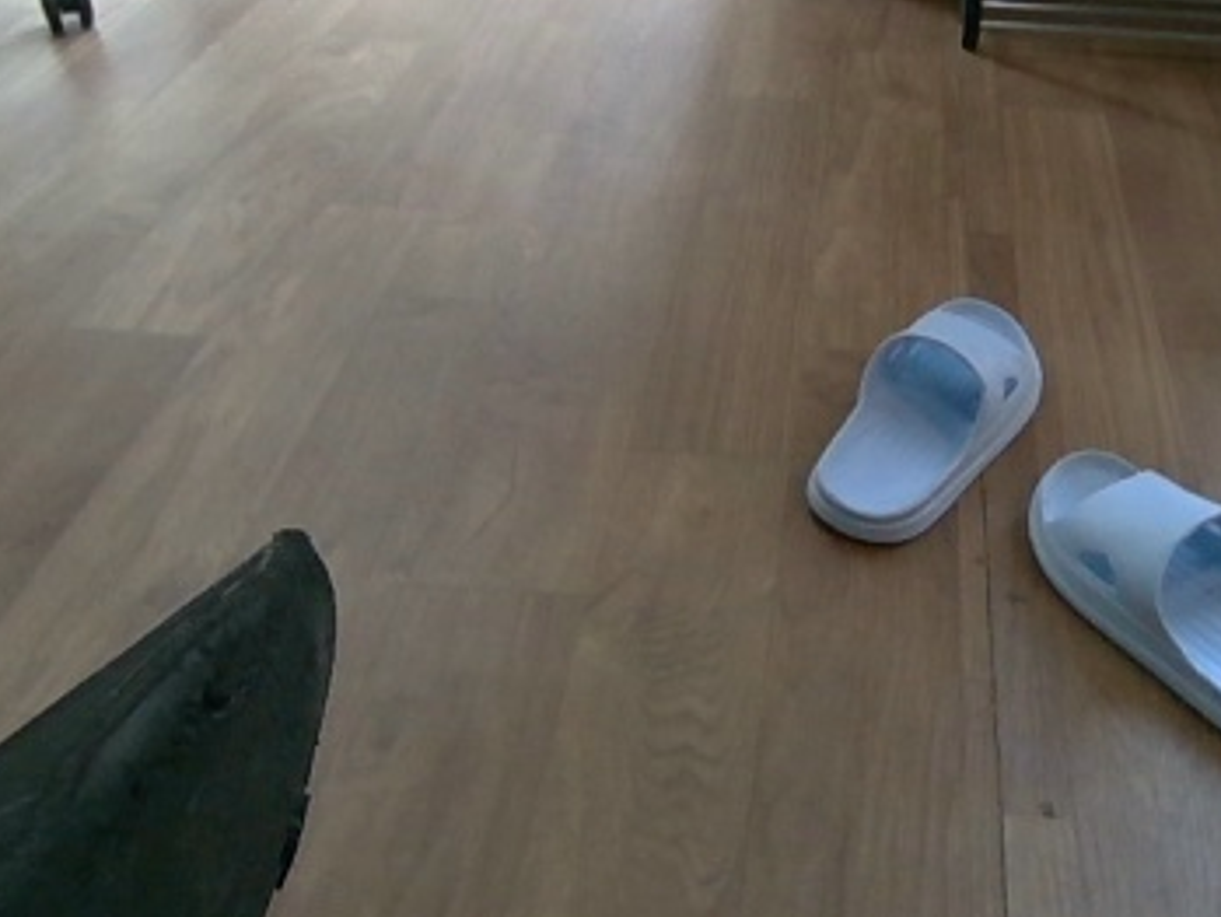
If I put my fingers on the left side of the slides, from the camera's view, are they between the slides and the caster? Return JSON.

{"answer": "yes"}

Listing them left to right as the camera sees them, which should I name first, the caster or the slides? Return JSON.

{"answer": "the caster"}

